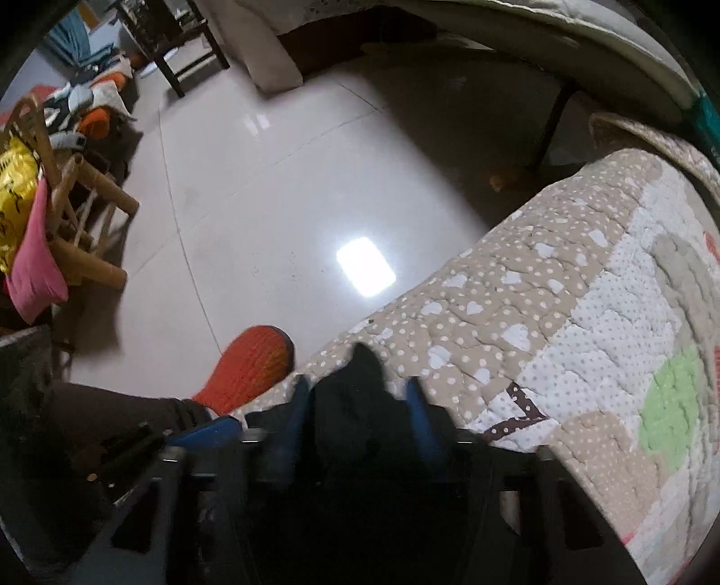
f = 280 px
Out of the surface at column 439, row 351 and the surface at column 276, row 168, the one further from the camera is the surface at column 276, row 168.
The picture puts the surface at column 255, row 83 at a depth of 65 cm.
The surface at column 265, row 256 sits 53 cm from the camera.
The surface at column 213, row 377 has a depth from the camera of 39 cm.
